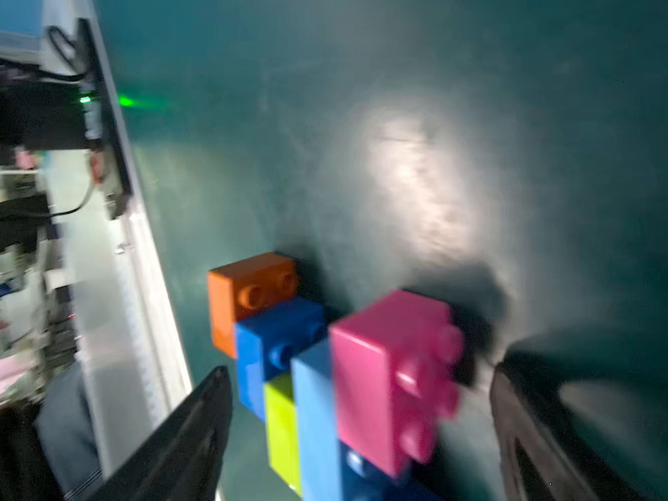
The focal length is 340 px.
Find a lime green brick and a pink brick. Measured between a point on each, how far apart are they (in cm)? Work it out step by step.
Lime green brick: pixel (277, 389), depth ≈ 11.6 cm
Pink brick: pixel (395, 345), depth ≈ 8.1 cm
Offset across the image ≈ 4.5 cm
Depth offset = 11.6 - 8.1 = 3.5 cm
Total distance = √(offset across the image² + depth offset²) = √(4.5² + 3.5²) = 5.7 cm
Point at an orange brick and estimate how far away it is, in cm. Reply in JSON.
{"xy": [254, 283], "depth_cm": 13.5}
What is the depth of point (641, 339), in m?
0.07
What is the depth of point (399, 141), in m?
0.11
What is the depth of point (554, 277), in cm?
8.1
